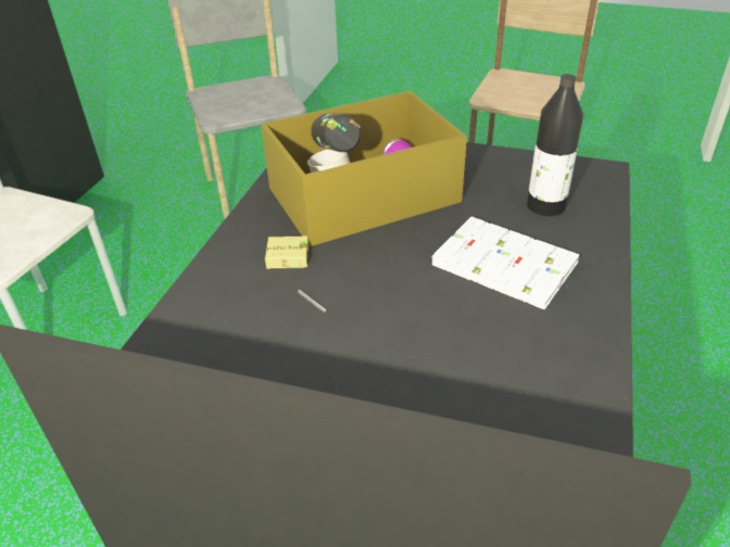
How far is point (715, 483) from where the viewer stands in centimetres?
190.4

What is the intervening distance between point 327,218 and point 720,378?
1.58 meters

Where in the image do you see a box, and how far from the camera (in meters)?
(287,252), 1.373 meters

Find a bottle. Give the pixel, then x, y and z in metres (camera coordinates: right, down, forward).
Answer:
[555,150], at (0.401, -0.260, 1.389)

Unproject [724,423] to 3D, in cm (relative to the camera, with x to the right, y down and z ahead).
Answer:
(113.5, 47.6, 206.5)

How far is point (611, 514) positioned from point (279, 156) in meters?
0.97

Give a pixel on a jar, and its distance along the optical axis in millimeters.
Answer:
(336, 132), 1408 millimeters

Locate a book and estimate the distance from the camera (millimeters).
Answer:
(506,262), 1338 millimeters

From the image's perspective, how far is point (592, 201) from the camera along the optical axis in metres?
1.54

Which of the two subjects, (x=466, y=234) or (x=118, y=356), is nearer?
(x=118, y=356)

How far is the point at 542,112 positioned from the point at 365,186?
400 millimetres

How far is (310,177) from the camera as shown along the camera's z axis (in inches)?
52.32

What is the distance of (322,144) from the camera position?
147.0 centimetres

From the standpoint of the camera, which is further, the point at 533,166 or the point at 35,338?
the point at 533,166

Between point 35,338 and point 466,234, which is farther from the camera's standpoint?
point 466,234

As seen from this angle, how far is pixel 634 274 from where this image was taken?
264.2 cm

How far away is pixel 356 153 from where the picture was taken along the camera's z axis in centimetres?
165.1

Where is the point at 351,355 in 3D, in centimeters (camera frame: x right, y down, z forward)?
(-2.4, 14.5, 118.1)

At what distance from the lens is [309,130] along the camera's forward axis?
1.56m

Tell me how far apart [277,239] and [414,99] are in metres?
0.50

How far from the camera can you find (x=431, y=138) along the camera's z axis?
1572mm
